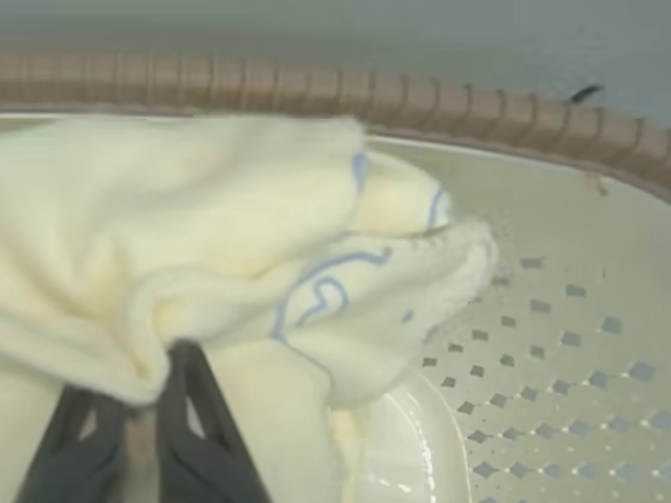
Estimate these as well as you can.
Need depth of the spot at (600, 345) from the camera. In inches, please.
The depth is 7 in.

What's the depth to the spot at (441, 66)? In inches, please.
Roughly 9 in from the viewpoint.

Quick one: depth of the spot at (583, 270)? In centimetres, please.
Its depth is about 18 cm.

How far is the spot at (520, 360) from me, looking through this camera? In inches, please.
I'd say 8 in.

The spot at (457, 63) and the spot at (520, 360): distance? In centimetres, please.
About 9 cm.

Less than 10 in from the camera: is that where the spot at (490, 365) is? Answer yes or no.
Yes

